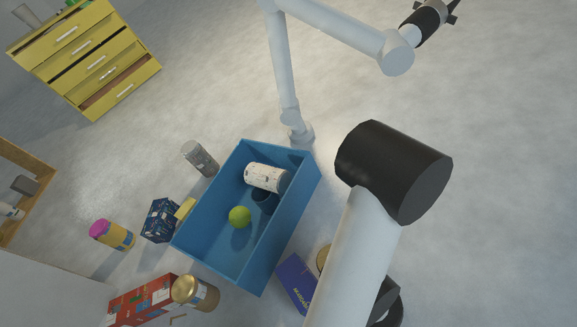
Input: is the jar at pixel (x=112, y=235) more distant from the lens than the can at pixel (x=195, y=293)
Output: Yes
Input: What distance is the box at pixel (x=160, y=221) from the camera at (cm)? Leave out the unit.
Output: 91.2
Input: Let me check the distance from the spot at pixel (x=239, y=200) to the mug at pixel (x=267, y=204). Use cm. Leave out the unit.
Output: 16.2
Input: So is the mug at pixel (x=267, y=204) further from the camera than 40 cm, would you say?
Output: Yes
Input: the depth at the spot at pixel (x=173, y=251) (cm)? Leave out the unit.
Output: 91.0
